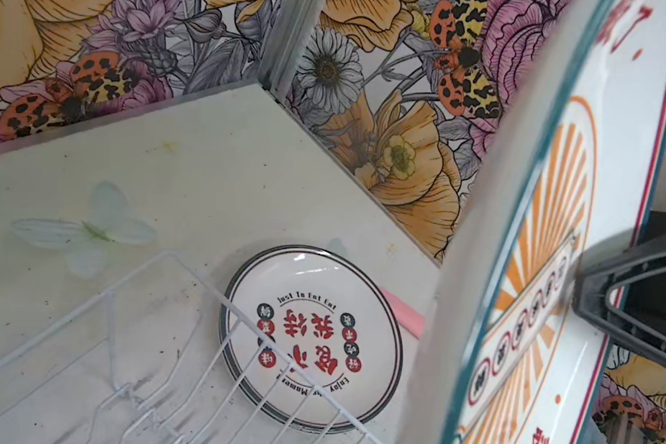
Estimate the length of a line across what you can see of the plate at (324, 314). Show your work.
Physical size ≈ 18.9 cm
Edges: (293, 425), (330, 253)
Size in pixels = √((330 - 293)² + (425 - 253)²) = 176 px
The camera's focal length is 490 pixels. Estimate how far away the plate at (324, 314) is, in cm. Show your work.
Distance from the camera = focal length × physical size / size in pixels = 490 × 18.9 / 176 = 52.6 cm
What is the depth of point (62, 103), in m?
0.527
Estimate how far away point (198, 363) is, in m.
0.450
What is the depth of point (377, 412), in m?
0.478
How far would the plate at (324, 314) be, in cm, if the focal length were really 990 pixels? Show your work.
Distance from the camera = focal length × physical size / size in pixels = 990 × 18.9 / 176 = 106.3 cm
